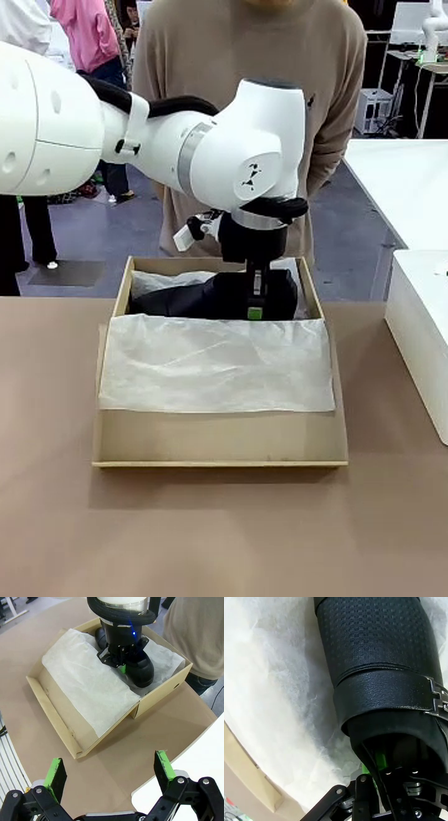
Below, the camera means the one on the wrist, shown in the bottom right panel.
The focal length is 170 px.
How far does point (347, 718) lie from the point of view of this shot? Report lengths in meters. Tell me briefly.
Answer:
Relative to the camera, point (347, 718) sits at a depth of 0.095 m.
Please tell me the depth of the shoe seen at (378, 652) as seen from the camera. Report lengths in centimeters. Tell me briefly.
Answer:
The distance from the camera to the shoe seen at (378, 652) is 9.1 cm.
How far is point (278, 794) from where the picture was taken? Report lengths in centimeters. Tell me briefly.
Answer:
The depth of point (278, 794) is 31.6 cm.
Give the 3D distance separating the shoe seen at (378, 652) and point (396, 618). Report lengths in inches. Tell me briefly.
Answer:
A string stretched from the shoe seen at (378, 652) to point (396, 618) would measure 1.0 in.
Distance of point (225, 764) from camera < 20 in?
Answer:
Yes.
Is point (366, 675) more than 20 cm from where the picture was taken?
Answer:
No.
